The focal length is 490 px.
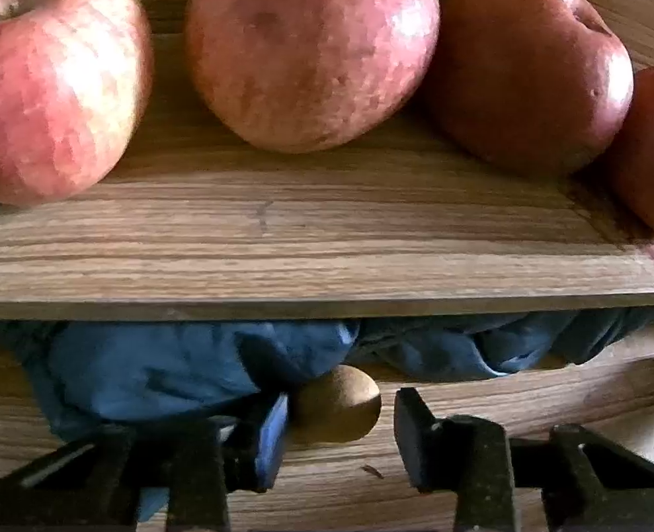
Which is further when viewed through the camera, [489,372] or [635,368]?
[635,368]

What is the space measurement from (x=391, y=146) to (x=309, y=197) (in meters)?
0.033

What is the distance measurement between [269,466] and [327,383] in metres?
0.041

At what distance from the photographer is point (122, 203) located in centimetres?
12.0

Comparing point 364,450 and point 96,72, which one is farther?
point 364,450

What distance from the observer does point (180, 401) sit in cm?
13.7

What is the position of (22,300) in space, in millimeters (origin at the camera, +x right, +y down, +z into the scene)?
(-75, 8, 103)

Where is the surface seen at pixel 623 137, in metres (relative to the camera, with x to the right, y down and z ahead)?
(0.098, -0.043, 0.137)

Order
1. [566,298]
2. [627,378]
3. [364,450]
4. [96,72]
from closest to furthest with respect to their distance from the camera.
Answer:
[96,72], [566,298], [364,450], [627,378]

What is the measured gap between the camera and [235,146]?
0.442 feet

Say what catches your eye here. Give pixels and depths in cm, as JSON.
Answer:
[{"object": "wooden shelf", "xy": [270, 252], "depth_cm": 12.1}]

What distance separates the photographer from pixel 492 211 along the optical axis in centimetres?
14.1

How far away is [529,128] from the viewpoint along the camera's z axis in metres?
0.126

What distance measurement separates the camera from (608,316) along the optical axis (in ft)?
0.583

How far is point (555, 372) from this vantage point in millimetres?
194

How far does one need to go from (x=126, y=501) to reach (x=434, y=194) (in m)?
0.112

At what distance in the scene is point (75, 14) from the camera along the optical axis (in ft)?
0.270
